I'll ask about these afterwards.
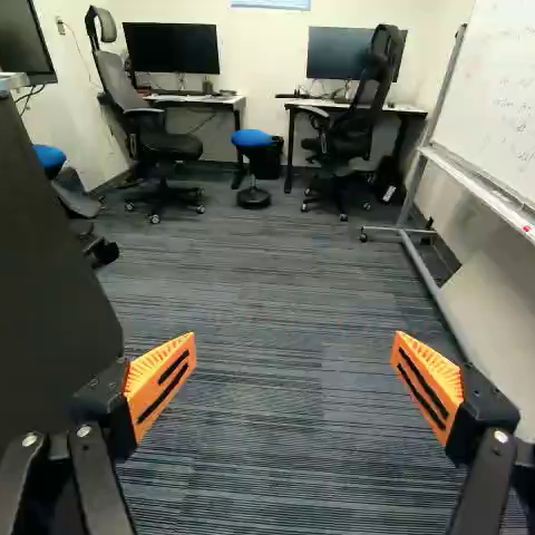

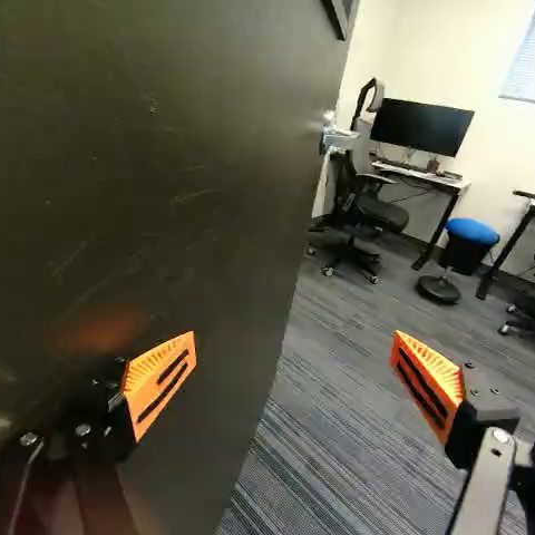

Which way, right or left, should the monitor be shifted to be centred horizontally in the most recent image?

left

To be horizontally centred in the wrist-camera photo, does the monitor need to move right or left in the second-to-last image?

right

